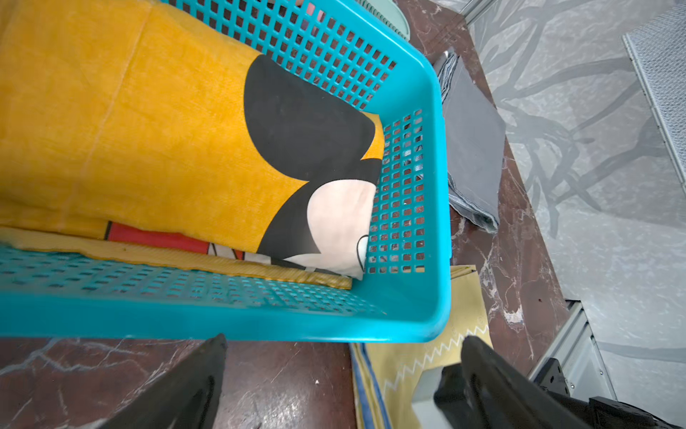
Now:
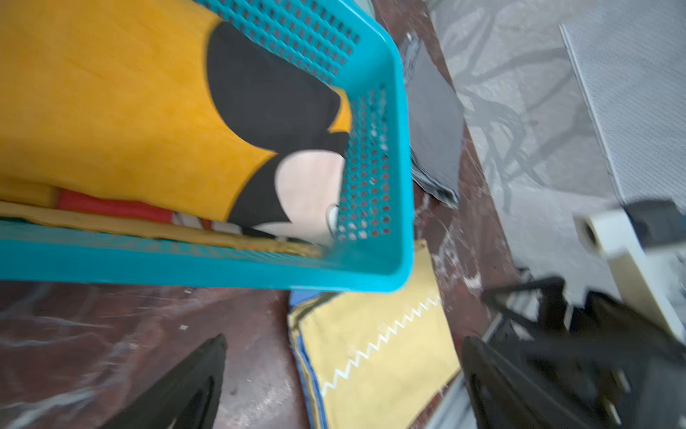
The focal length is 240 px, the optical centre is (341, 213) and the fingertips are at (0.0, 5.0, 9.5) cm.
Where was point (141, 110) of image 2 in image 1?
[185, 147]
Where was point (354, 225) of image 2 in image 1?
[385, 258]
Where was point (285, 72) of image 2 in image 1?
[319, 101]
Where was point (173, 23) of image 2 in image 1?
[216, 62]
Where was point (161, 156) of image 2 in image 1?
[200, 189]
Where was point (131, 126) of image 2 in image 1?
[175, 161]
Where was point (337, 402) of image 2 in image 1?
out of view
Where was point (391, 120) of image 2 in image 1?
[427, 147]
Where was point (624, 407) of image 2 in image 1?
out of view
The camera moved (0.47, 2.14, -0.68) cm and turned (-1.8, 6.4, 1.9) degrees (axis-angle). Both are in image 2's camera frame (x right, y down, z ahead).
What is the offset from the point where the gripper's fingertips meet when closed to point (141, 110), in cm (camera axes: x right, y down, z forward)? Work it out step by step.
Same point in image 1: (185, 147)
Lens distortion: small, but non-square pixels can throw off triangulation
Depth by eye ≈ 17.7 cm
Right of the camera ≈ -14.8 cm
Down from the camera ≈ -7.1 cm
Offset = (right, down, depth) − fingertips = (-14.8, -7.1, 17.7) − (0.0, 5.0, 9.5) = (-14.8, -12.1, 8.2) cm
Is that point where the fingertips would close? no
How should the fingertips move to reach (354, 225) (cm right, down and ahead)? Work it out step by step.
Same point in image 1: (385, 258)
Lens distortion: small, but non-square pixels can throw off triangulation
Depth by eye ≈ 25.4 cm
Right of the camera = (x − centre x) × depth / focal length = (354 − 341) × 25.4 / 240 = 1.4 cm
Down from the camera = (y − centre y) × depth / focal length = (225 − 213) × 25.4 / 240 = 1.3 cm
Offset = (right, down, depth) − fingertips = (1.4, 1.3, 25.4) − (0.0, 5.0, 9.5) = (1.4, -3.7, 15.9) cm
Is that point where the fingertips would close? no
